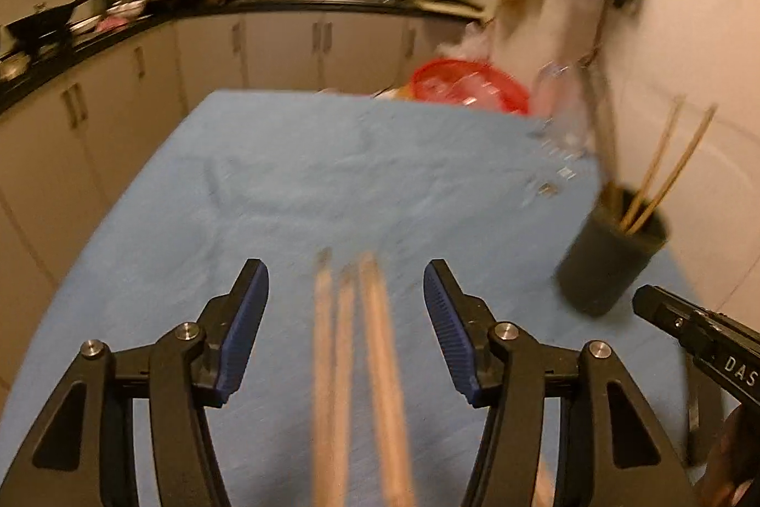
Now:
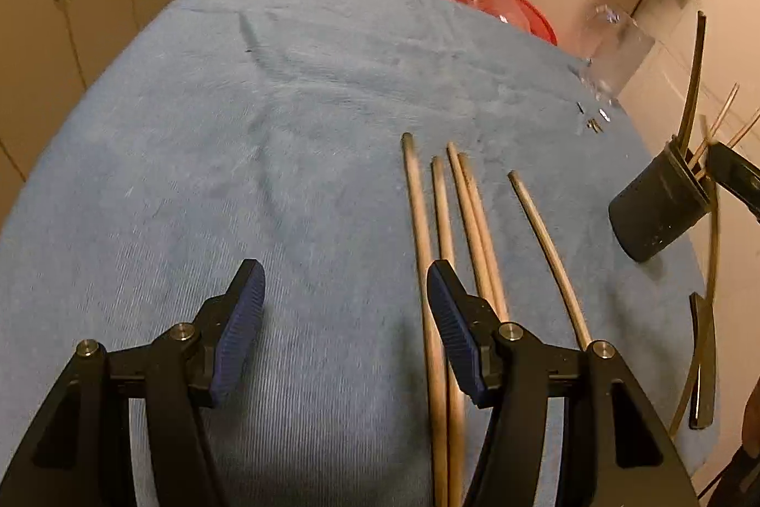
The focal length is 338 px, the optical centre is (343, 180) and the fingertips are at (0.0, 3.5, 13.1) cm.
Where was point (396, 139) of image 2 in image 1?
[316, 256]
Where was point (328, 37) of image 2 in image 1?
[275, 169]
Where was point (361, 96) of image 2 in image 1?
[293, 222]
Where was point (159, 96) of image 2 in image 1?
[143, 236]
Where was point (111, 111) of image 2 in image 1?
[111, 246]
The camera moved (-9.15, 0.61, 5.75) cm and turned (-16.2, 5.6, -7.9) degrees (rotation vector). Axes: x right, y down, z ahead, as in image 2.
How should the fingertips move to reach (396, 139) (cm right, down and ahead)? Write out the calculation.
Match in image 1: (316, 256)
Lens distortion: small
With the camera's turn undone = (316, 256) rotated by (16.2, -5.6, 7.9) degrees = (280, 153)
Parallax in x = 280 - 396 = -116 px
Pixels from centre = 280 - 343 = -63 px
Depth = (focal length * move right - pixels from centre * move ahead) / parallax = (338 * (-9.15) - (-63) * 5.75) / (-116) = (-3092.7 - (-362.25)) / (-116) = -2730.45 / (-116) = 23.5 cm
Right of the camera = (x - centre x) * depth / focal length = (396 - 343) * 23.5 / 338 = 3.7 cm
Down from the camera = (y - centre y) * depth / focal length = (139 - 180) * 23.5 / 338 = -2.9 cm
From the fingertips = (right, down, depth) - fingertips = (3.7, -2.9, 23.5) - (0.0, 3.5, 13.1) = (3.7, -6.4, 10.4) cm
Between the fingers? no
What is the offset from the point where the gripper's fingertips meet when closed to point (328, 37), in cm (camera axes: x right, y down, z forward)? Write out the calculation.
Match in image 1: (275, 169)
Lens distortion: small
With the camera's turn undone = (275, 169) rotated by (16.2, -5.6, 7.9) degrees = (244, 56)
Parallax in x = 244 - 328 = -84 px
Pixels from centre = 244 - 343 = -99 px
Depth = (focal length * move right - pixels from centre * move ahead) / parallax = (338 * (-9.15) - (-99) * 5.75) / (-84) = (-3092.7 - (-569.25)) / (-84) = -2523.45 / (-84) = 30.0 cm
Right of the camera ~ -1.4 cm
Down from the camera ~ -13.6 cm
From the fingertips = (right, down, depth) - fingertips = (-1.4, -13.6, 30.0) - (0.0, 3.5, 13.1) = (-1.4, -17.1, 16.9) cm
Between the fingers? no
